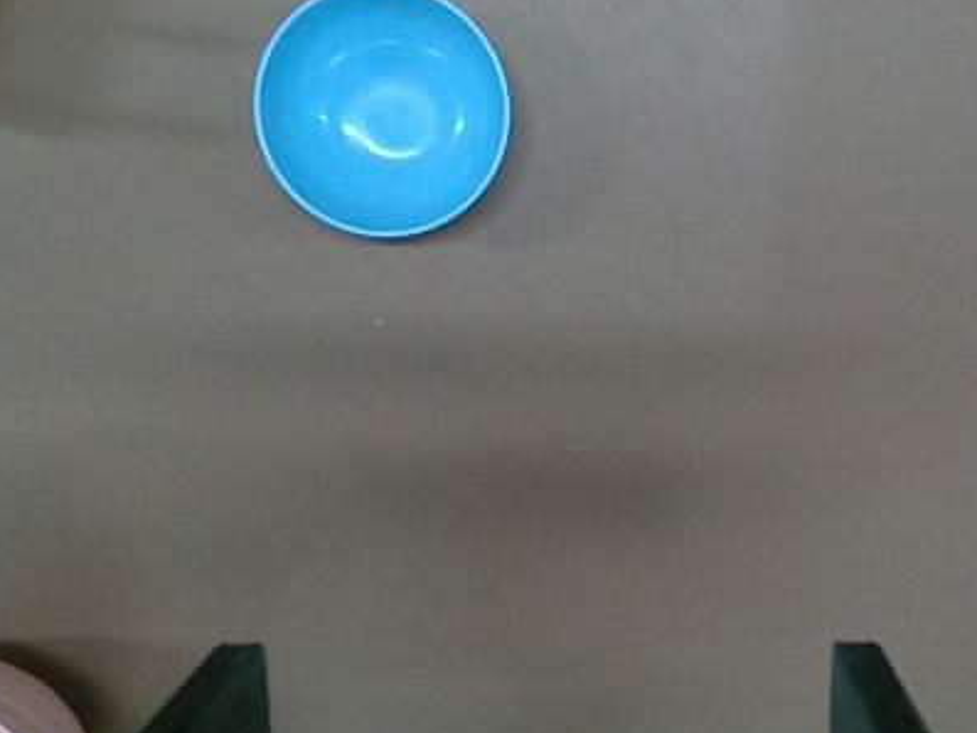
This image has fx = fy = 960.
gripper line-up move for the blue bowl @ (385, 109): Left 12.1 cm; up 13.9 cm
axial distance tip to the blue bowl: 39.5 cm
